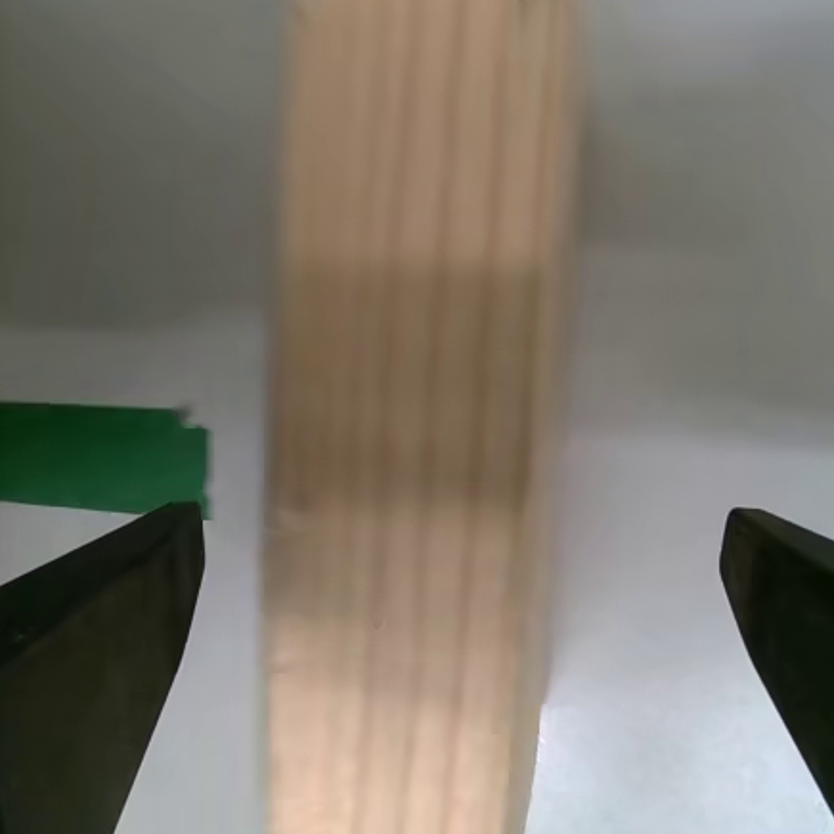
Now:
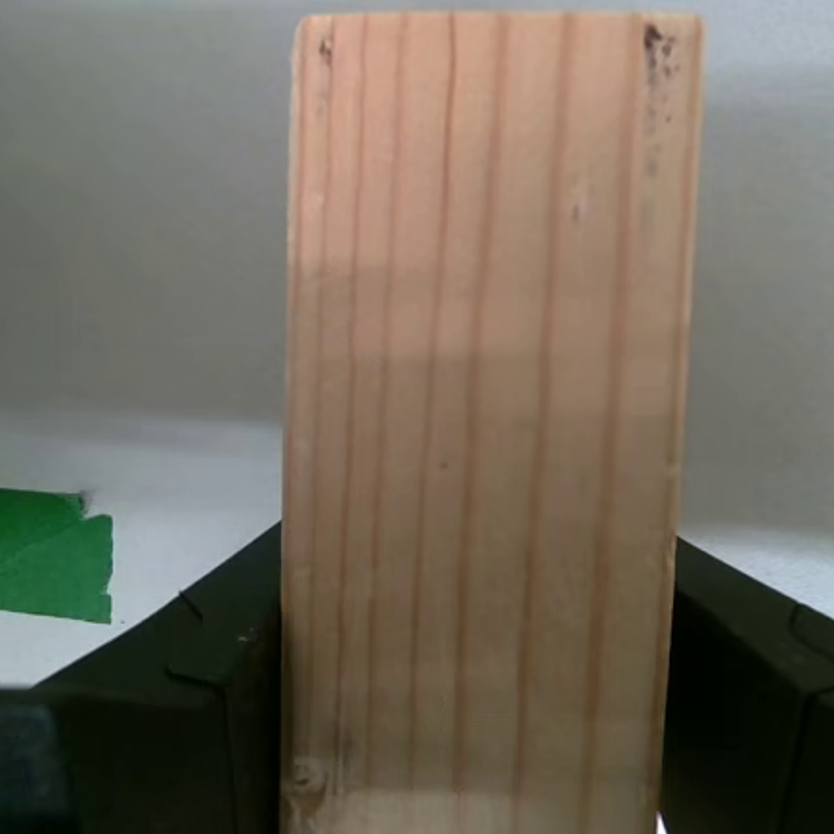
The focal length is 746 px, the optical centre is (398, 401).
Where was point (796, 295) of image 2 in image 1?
[788, 213]
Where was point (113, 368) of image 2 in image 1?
[217, 305]
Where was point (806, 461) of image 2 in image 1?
[800, 357]
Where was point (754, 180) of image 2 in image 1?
[748, 117]
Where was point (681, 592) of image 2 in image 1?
on the gripper
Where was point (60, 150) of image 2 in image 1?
[172, 128]
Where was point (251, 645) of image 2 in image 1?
on the gripper
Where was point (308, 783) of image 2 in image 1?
moved
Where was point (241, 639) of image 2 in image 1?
on the gripper
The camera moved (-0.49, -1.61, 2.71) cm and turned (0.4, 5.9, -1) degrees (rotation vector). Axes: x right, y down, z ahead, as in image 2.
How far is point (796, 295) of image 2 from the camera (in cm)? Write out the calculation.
In image 1: (788, 213)
Lens distortion: small
With the camera's turn undone = (788, 213) rotated by (-0.4, -5.9, 1) degrees = (697, 233)
Parallax in x = 697 − 796 = -99 px
Pixels from centre = 697 − 398 = 299 px
Depth = (focal length × move right − pixels from centre × move ahead) ÷ parallax = (746 × (-0.49) − 299 × 2.71) ÷ (-99) = (-365.54 − 810.29) ÷ (-99) = -1175.83 ÷ (-99) = 11.9 cm
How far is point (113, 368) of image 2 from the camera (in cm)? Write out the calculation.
In image 1: (217, 305)
Lens distortion: small
With the camera's turn undone = (217, 305) rotated by (-0.4, -5.9, 1) degrees = (135, 303)
Parallax in y = 303 − 368 = -65 px
Pixels from centre = 303 − 401 = -98 px
Depth = (focal length × move down − pixels from centre × move ahead) ÷ parallax = (746 × (-1.61) − (-98) × 2.71) ÷ (-65) = (-1201.06 − (-265.58)) ÷ (-65) = -935.48 ÷ (-65) = 14.4 cm
